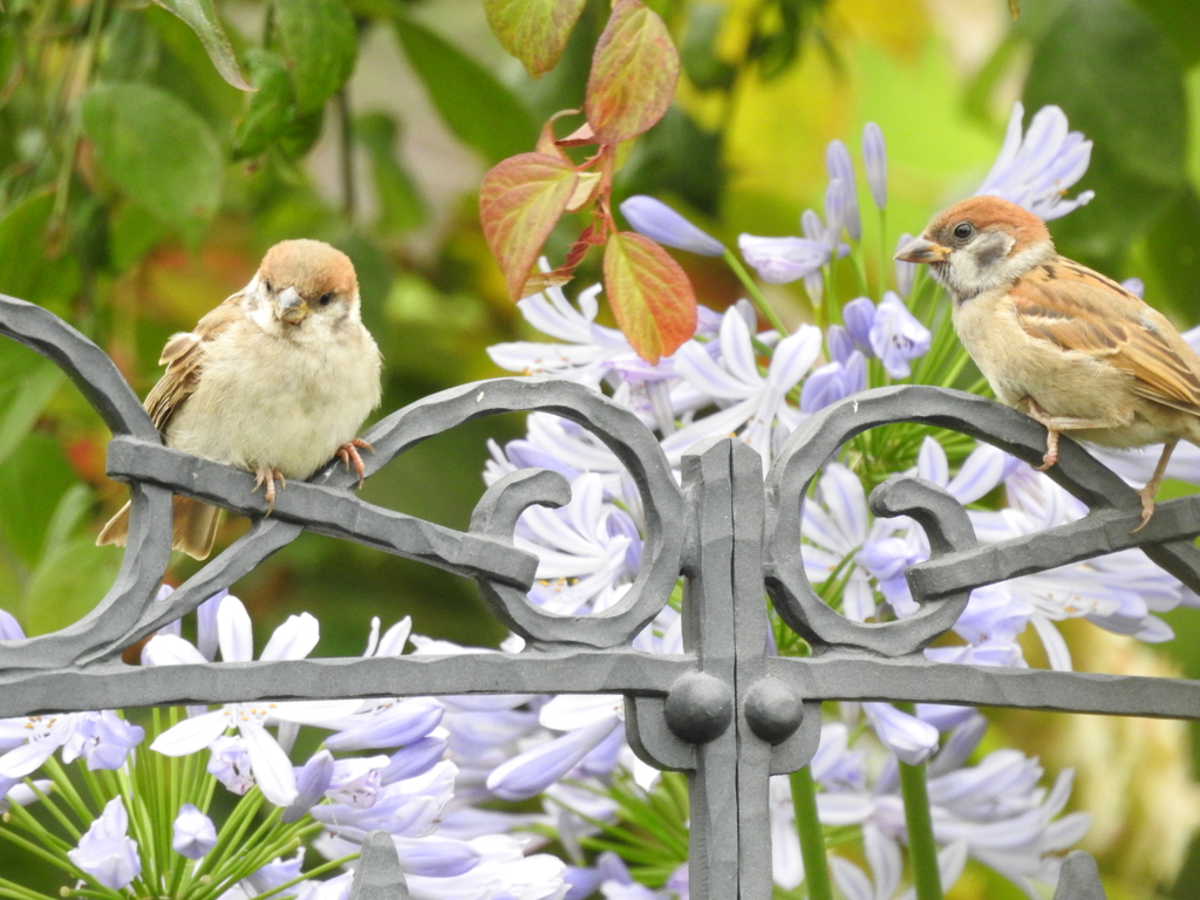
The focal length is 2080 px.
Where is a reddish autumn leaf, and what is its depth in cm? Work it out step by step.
Position in the image: (523, 211)
Opposite edges: (509, 294), (539, 154)
Apparent size = sqrt((539 - 509)^2 + (294 - 154)^2) = 143 px
Actual size: about 4.2 cm
Depth = focal length * actual size / apparent size = 2080 * 4.2 / 143 = 61.1 cm
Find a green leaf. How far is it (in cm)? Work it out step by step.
Position in the image: (156, 152)
Opposite edges: (95, 86), (212, 215)
Apparent size = sqrt((212 - 95)^2 + (215 - 86)^2) = 174 px
Actual size: about 6.4 cm
Depth = focal length * actual size / apparent size = 2080 * 6.4 / 174 = 76.5 cm
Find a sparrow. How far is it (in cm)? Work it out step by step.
Position in the image: (266, 384)
Opposite edges: (122, 545), (350, 264)
Apparent size = sqrt((350 - 122)^2 + (545 - 264)^2) = 362 px
Actual size: about 11.9 cm
Depth = focal length * actual size / apparent size = 2080 * 11.9 / 362 = 68.4 cm
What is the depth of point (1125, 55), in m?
0.850
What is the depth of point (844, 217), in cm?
70.9
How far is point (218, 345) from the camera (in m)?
0.688
